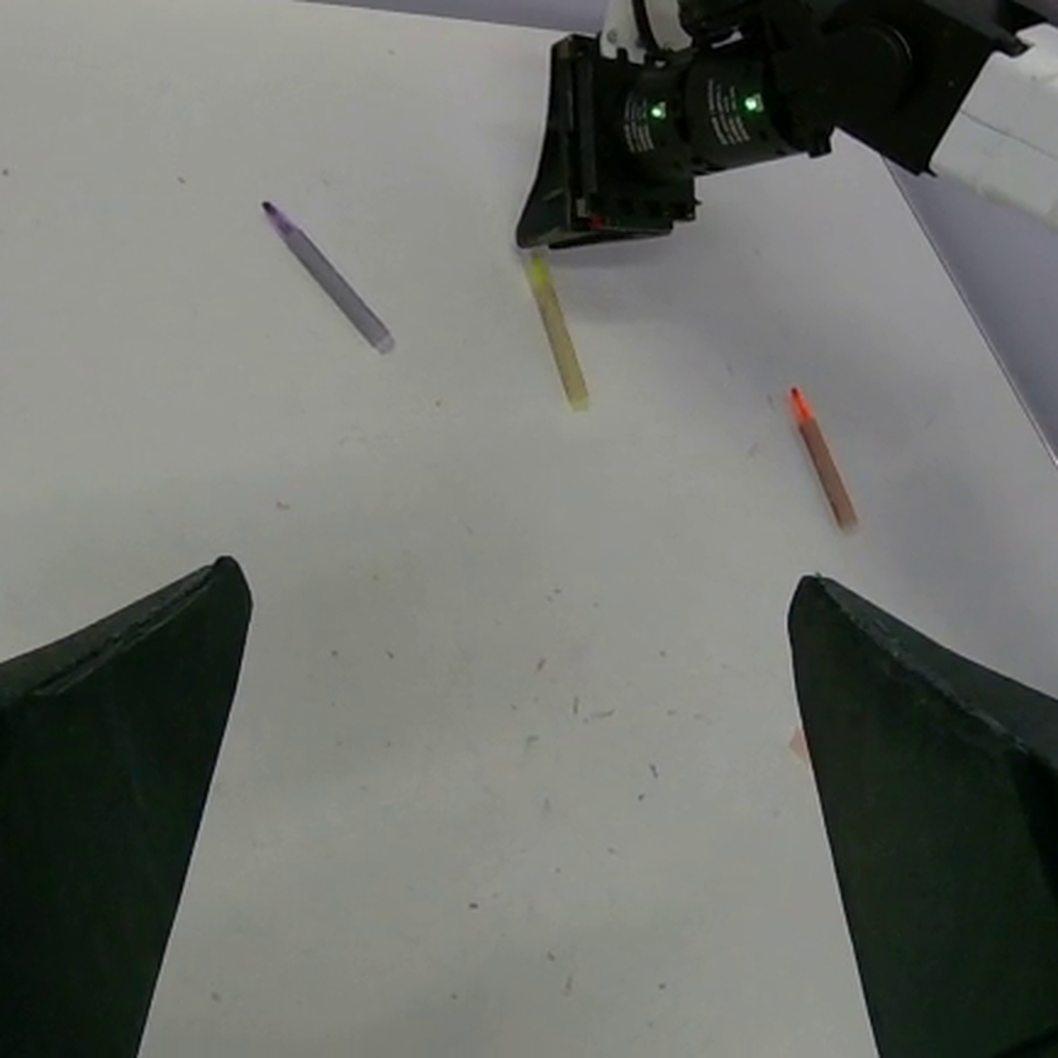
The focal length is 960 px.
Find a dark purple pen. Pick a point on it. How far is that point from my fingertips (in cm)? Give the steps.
Where the fingertips would meet: at (519, 593), depth ≈ 14.9 cm
Dark purple pen: at (308, 254), depth ≈ 51.9 cm
Ahead = object depth − fingertip depth = 51.9 − 14.9 = 37.0 cm
Right of the fingertips ≈ -13.0 cm
Down from the fingertips ≈ -14.0 cm
Straight-line distance = √(ahead² + right² + down²) = √(37.0² + (-13.0)² + (-14.0)²) = 41.6 cm
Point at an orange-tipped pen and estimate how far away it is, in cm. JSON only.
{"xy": [808, 422], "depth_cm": 64.0}
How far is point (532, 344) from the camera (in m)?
0.57
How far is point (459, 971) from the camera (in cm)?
40.2
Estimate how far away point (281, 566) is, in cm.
44.3
